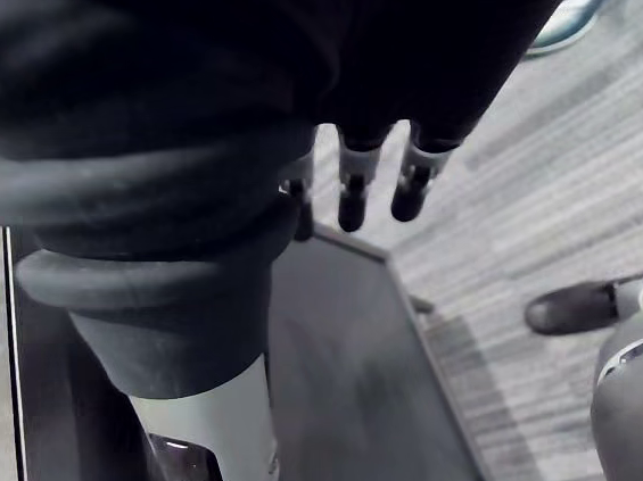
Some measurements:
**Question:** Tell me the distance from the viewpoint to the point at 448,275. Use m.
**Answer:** 0.617 meters

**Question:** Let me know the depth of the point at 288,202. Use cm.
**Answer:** 6.9 centimeters

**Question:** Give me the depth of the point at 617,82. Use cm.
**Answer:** 51.6 centimeters

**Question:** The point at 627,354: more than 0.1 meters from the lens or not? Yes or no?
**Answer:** Yes

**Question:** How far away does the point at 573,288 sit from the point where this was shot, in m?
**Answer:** 0.501 meters

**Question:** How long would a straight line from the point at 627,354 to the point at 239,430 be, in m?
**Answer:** 0.200 meters

